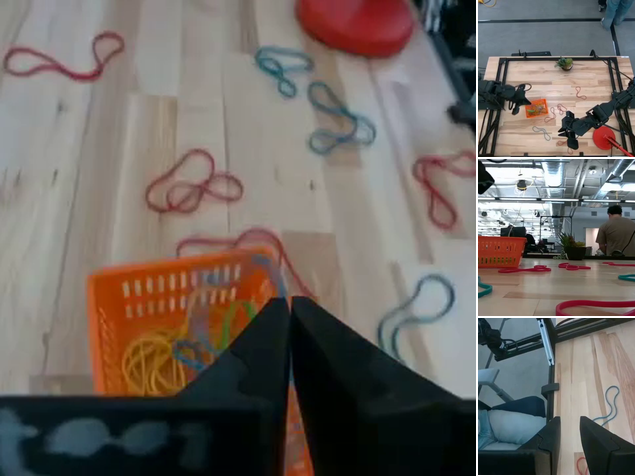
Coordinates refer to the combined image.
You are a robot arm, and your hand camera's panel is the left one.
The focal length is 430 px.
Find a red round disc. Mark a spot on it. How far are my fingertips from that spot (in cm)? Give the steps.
Where the fingertips would meet: pixel (294, 317), depth ≈ 11.0 cm
Red round disc: pixel (353, 20), depth ≈ 50.1 cm
Forward = object depth - fingertip depth = 50.1 - 11.0 = 39.1 cm
Right of the fingertips ≈ 10.7 cm
Down from the fingertips ≈ -28.1 cm
Straight-line distance = √(forward² + right² + down²) = √(39.1² + 10.7² + (-28.1)²) = 49.3 cm
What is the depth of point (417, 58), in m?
0.53
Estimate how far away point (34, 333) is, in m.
0.28
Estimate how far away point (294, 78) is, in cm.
46.1
